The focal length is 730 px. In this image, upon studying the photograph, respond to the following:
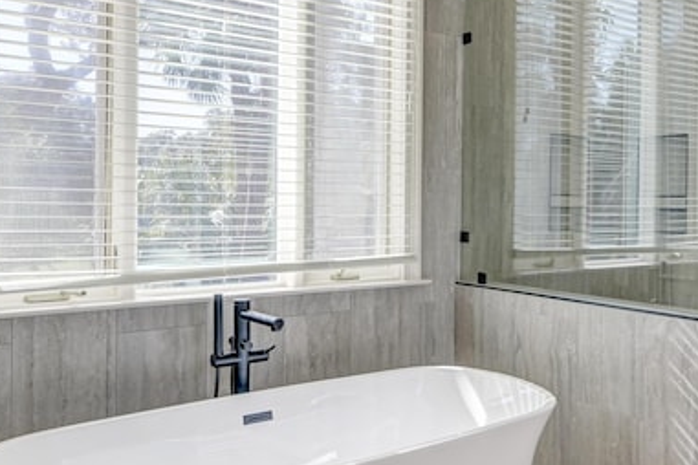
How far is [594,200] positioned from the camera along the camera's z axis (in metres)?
2.81

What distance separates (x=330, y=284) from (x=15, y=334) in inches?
42.6

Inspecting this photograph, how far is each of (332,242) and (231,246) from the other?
410 millimetres

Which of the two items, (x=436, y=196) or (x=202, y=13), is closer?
(x=202, y=13)

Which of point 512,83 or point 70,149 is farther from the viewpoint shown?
point 512,83

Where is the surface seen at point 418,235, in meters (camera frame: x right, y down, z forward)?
(0.30, 0.01, 3.11)

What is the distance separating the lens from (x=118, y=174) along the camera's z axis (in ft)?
8.13

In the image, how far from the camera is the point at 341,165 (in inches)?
115

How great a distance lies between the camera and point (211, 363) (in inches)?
98.5

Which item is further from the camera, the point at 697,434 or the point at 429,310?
the point at 429,310

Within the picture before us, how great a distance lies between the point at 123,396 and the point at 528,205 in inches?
67.0

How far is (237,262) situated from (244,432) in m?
0.60

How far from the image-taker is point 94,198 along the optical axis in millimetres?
2449

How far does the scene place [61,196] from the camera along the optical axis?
240cm

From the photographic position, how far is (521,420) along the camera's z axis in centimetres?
218

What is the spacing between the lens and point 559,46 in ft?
9.51

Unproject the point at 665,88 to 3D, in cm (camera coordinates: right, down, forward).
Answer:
(117, -53, 257)

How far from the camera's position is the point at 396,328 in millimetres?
3099

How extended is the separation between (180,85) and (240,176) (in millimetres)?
376

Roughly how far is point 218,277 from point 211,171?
37 cm

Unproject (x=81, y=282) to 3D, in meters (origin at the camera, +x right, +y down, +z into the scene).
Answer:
(-0.82, 0.15, 2.41)
